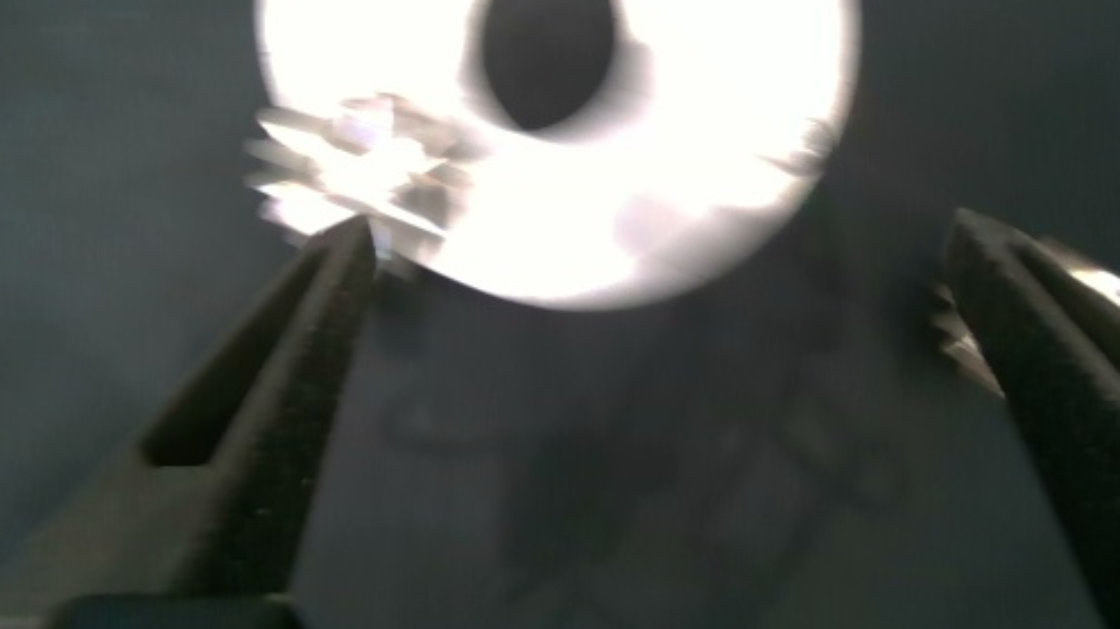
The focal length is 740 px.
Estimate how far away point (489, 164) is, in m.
0.189
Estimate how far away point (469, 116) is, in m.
0.186
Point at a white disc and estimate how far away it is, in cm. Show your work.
Position in the image: (614, 209)
Edges: (268, 85), (849, 85)
Size in the image = 849 − 268 = 581 px
Real size ≈ 15.0 cm
Distance = focal length × real size ÷ size in the image = 740 × 15.0 ÷ 581 = 19.1 cm
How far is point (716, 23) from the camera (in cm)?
18.1
